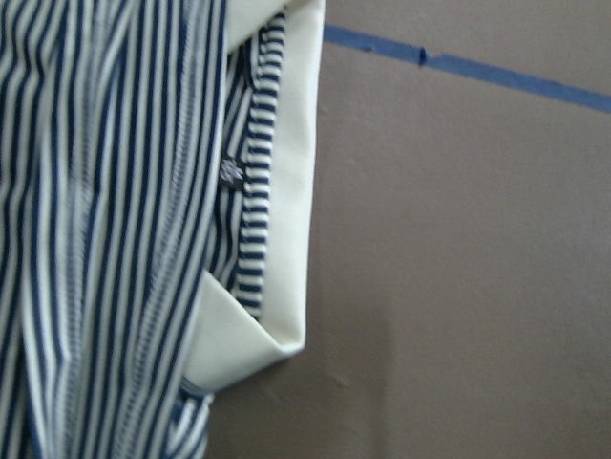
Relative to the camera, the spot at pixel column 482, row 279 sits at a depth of 21.8cm.
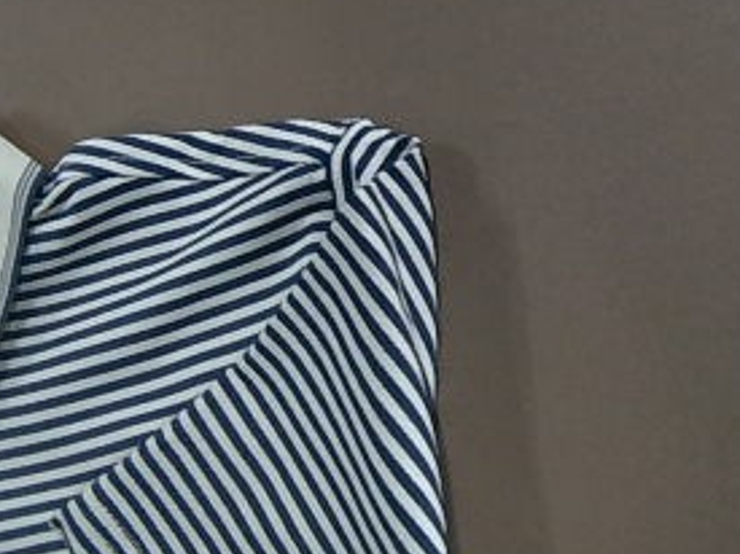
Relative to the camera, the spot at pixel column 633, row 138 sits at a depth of 33.6cm.
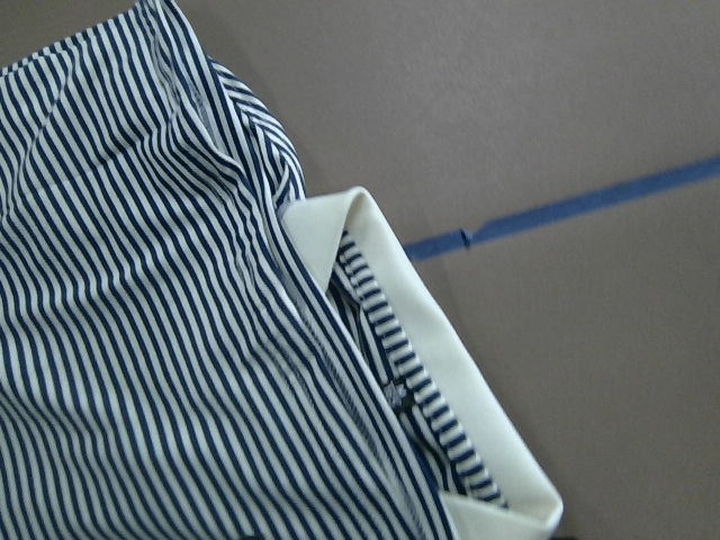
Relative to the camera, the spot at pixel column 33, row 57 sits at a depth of 28.5cm.
